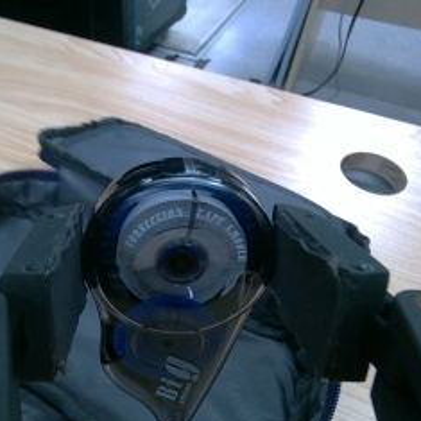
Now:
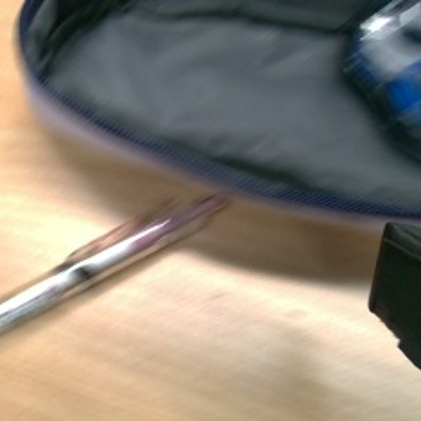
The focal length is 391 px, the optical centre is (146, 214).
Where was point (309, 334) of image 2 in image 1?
out of view
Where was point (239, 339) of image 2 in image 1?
out of view
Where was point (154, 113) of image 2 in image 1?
out of view
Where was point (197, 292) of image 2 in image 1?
out of view
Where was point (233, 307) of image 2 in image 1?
out of view
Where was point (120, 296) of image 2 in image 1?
out of view
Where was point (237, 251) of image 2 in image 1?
out of view
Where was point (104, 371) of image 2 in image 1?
out of view
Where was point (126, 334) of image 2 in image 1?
out of view
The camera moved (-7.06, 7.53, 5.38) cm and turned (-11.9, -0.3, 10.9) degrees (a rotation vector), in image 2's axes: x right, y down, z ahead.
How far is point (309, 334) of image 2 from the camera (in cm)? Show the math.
In image 1: out of view, so can't triangulate
Estimated depth ≈ 12.6 cm
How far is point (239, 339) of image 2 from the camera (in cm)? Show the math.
In image 1: out of view, so can't triangulate
Estimated depth ≈ 12.7 cm
